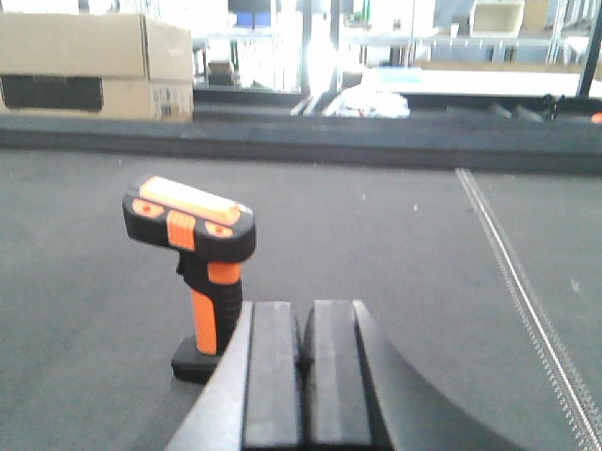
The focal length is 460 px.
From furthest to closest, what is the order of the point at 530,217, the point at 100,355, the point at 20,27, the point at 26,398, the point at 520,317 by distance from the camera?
the point at 20,27 → the point at 530,217 → the point at 520,317 → the point at 100,355 → the point at 26,398

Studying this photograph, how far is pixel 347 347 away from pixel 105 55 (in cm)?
106.1

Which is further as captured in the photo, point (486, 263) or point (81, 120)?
point (81, 120)

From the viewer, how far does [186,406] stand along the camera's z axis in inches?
15.58

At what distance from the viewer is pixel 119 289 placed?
557 mm

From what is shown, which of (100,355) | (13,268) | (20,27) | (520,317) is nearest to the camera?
(100,355)

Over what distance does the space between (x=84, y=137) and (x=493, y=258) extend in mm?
894

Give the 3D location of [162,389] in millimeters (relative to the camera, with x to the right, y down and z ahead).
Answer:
(-122, 159, 414)

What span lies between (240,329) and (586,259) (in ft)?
2.120

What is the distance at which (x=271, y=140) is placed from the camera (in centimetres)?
98.9

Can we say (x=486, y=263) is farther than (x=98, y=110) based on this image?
No

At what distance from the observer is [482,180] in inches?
34.65

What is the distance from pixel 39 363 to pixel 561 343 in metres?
0.507

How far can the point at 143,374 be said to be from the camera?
0.431 meters

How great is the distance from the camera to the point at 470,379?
425mm

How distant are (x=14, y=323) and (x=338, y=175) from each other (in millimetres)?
596

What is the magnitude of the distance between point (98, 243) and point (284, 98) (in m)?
1.300

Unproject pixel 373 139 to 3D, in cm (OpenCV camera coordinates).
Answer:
(14.9, -14.3, 94.8)

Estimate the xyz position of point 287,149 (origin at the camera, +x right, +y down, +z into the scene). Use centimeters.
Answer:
(-2.8, -12.7, 99.1)

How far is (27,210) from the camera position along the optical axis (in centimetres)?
77.4

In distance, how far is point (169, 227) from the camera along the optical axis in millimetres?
346

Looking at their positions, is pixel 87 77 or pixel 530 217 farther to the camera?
pixel 87 77

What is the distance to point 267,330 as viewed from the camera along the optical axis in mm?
102
